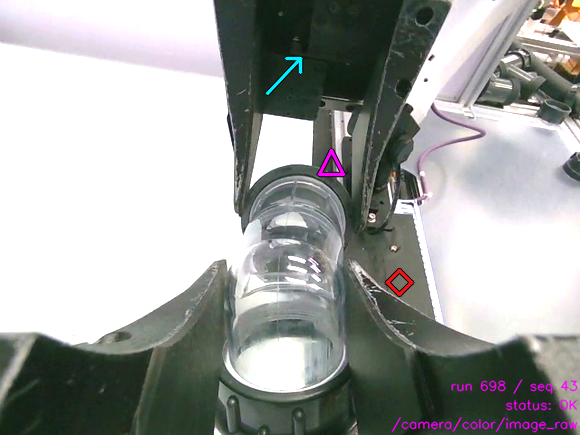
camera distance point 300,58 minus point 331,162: -15.8 inches.
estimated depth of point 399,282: 17.8 inches.
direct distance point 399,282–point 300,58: 13.3 inches.
